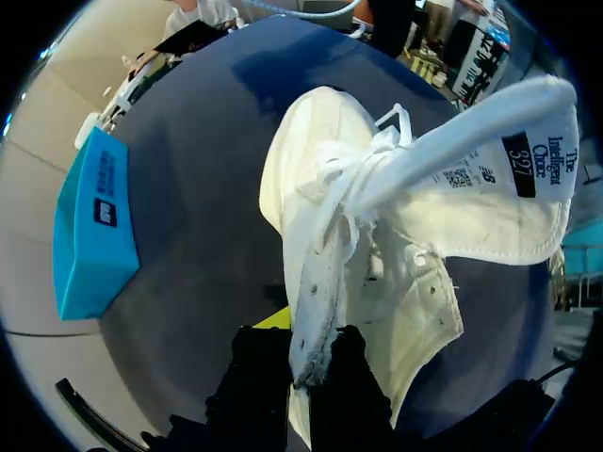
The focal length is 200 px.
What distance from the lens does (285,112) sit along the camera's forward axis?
10.85 inches

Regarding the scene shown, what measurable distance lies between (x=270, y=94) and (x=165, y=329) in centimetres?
43.9

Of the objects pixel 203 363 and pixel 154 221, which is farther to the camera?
pixel 154 221

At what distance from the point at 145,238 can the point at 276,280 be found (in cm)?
25.8

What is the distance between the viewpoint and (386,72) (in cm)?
26.5

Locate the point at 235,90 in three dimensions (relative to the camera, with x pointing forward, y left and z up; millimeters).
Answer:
(313, 130, 280)

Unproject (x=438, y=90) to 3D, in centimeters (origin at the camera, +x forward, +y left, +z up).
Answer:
(24.0, -26.7, 26.9)

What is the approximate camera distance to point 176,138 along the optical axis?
0.314 metres

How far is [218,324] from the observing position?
23.0cm

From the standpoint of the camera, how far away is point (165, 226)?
0.275 metres

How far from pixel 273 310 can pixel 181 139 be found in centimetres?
34.9

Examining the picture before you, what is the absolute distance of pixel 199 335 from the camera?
0.231 m

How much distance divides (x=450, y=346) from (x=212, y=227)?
0.364 meters

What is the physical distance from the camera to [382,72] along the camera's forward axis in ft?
0.873

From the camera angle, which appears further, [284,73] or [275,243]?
[284,73]

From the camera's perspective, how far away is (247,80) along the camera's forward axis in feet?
1.032

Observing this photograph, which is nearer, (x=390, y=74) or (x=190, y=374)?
(x=190, y=374)
